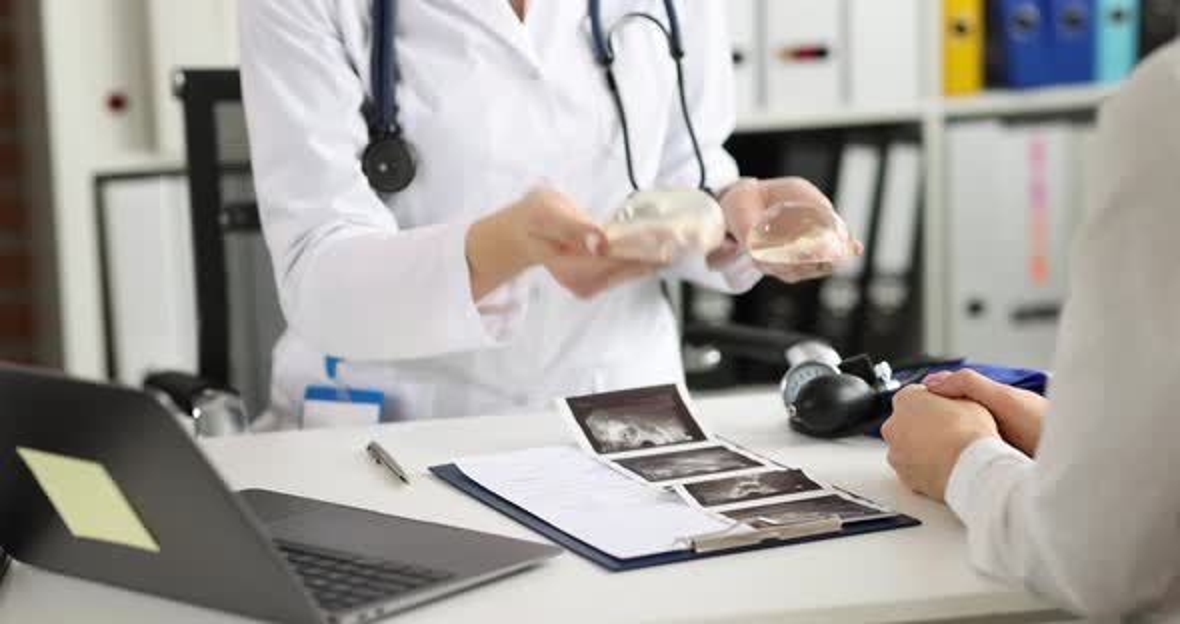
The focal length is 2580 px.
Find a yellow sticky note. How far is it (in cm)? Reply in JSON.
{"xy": [89, 499], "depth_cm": 131.6}
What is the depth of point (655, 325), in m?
1.867
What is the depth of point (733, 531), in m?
1.375
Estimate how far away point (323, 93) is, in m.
1.731
